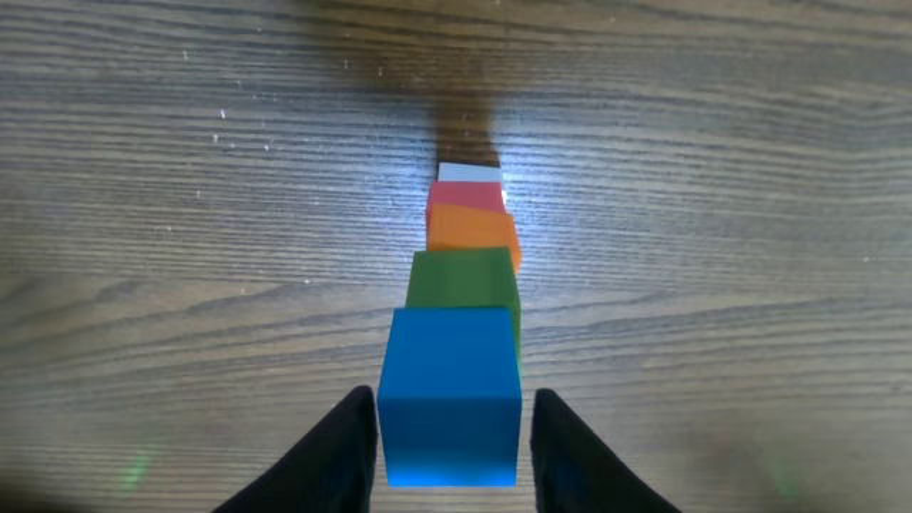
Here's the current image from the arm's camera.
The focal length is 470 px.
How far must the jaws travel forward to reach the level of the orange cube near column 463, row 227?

approx. 5.5 centimetres

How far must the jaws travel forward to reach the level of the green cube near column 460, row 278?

approx. 2.6 centimetres

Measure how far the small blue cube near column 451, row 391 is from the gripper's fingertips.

approx. 1.6 centimetres

